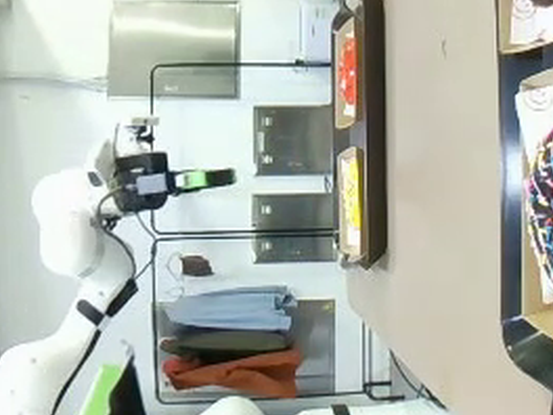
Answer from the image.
1. Point (x=158, y=15) is how far from the camera?
4.27 metres
2. Given point (x=237, y=200) and point (x=428, y=258), return the one closer to the camera.
point (x=428, y=258)
3. Can you measure point (x=250, y=137) to point (x=3, y=151)?
1.46 metres
4. How far away does point (x=3, y=151) sit from the point where this was shot?
4.25 metres
5. At what distance from the camera does point (x=250, y=137) appear?
4.35 metres
6. Estimate depth: point (x=264, y=141).
4.33 metres
